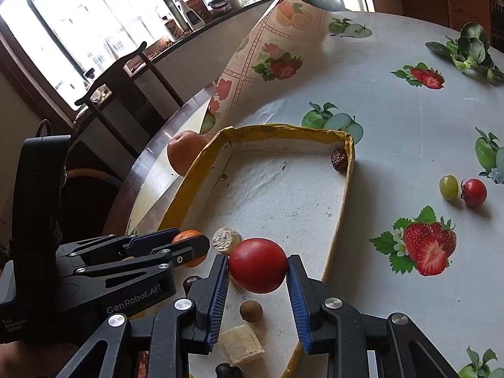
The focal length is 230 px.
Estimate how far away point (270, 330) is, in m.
0.186
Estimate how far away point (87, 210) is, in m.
1.028
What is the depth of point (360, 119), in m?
0.270
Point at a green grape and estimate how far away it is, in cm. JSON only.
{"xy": [447, 186], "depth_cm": 17.3}
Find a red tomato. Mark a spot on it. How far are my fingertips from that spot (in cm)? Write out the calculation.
Where the fingertips would meet: pixel (258, 265), depth ≈ 12.9 cm
Red tomato: pixel (257, 262), depth ≈ 10.7 cm
Forward = object depth - fingertip depth = 10.7 - 12.9 = -2.2 cm
Right of the fingertips ≈ -0.1 cm
Down from the fingertips ≈ -0.8 cm
Distance = sqrt(forward^2 + right^2 + down^2) = sqrt((-2.2)^2 + (-0.1)^2 + (-0.8)^2) = 2.3 cm
